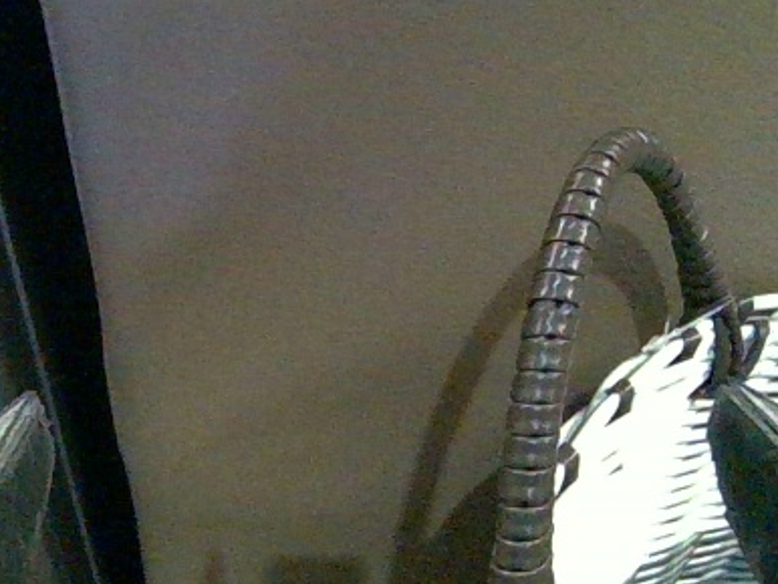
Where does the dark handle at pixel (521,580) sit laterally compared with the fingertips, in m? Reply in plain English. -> Roughly 0.041 meters to the right for the dark handle at pixel (521,580).
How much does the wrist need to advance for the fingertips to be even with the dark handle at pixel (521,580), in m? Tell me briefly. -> About 0.035 meters, forward only.
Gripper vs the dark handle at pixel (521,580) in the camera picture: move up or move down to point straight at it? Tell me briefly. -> Down, in its own frame.
